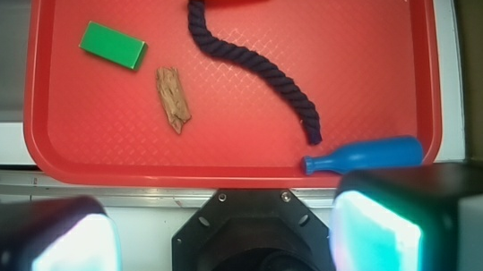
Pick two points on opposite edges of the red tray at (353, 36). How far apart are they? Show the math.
True span ≈ 40.3 cm
Edges: (30, 38), (435, 43)
Span in the image = √((435 - 30)² + (43 - 38)²) = 405 px
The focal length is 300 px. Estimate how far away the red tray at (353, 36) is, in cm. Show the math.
Depth = focal length × true span / span in the image = 300 × 40.3 / 405 = 29.9 cm
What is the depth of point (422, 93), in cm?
29.2
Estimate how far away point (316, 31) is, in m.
0.300
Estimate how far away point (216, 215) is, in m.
0.266
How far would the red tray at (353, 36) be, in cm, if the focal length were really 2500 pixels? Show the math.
Depth = focal length × true span / span in the image = 2500 × 40.3 / 405 = 248.8 cm
